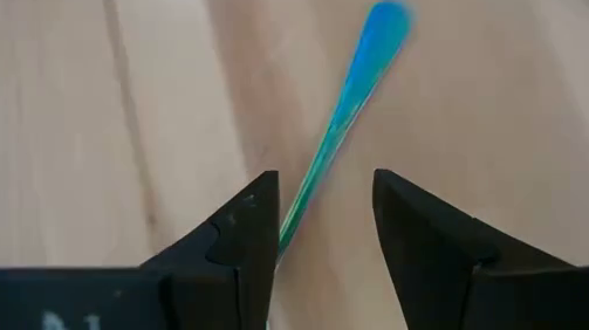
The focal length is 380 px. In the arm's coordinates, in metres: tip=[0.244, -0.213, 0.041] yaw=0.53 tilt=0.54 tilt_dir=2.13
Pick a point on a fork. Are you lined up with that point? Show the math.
Fork: at (354, 97)
Spot straight below the gripper: (319, 191)
Gap right in the picture ≈ 0.016 m
Gap up in the picture ≈ 0.041 m
Picture right, in the arm's axes = (cos(yaw), sin(yaw)) = (cos(0.53), sin(0.53)) = (0.863, 0.506)
Picture up, in the arm's axes = (-sin(yaw), cos(yaw)) = (-0.506, 0.863)
Move = gap right × picture right + gap up × picture up = 0.016 × (0.863, 0.506) + 0.041 × (-0.506, 0.863) = (-0.007, 0.043) m
Goal = tip + move = (0.244, -0.213) + (-0.007, 0.043) = (0.237, -0.170) m
Distance to move = √((-0.007)² + 0.043²) = 0.044 m
Lined up (within 0.02 m)? 0.044 ≥ 0.02, so no
